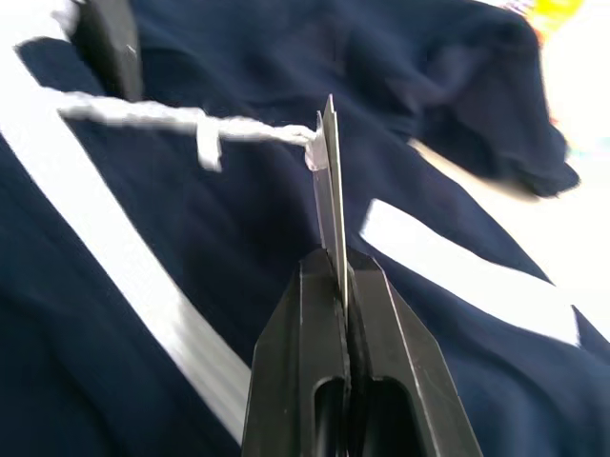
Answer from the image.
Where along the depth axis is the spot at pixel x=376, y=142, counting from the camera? Around 19.0 centimeters.
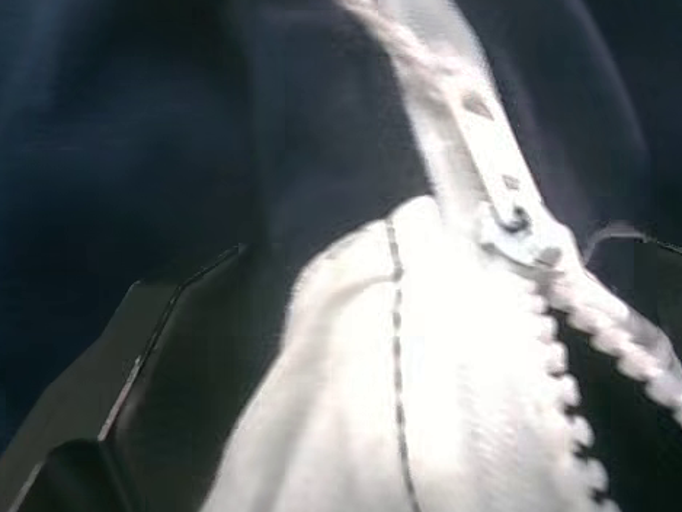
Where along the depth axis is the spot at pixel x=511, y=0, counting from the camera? Around 10.4 centimeters.
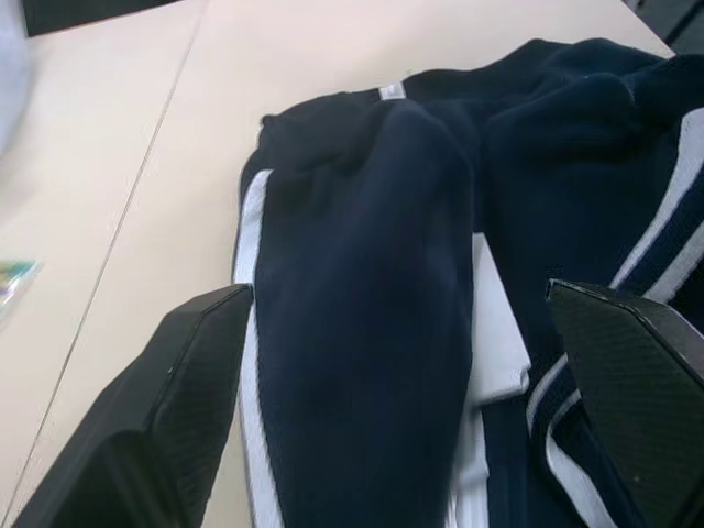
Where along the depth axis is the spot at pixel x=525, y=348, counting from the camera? Around 15.3 centimeters.
